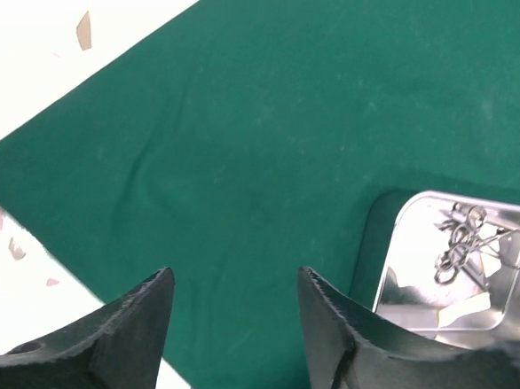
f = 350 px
Depth-wise, along the approach, the tray at column 418, row 265 lies in front of the fingers by 11 centimeters.
The side of the gripper that the tray at column 418, row 265 is on is the right.
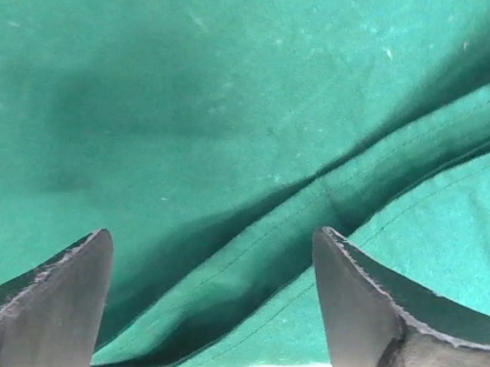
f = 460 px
Depth-wise, along the approach, the cloth at column 207, row 49 lies in front of the fingers by 6 centimeters.
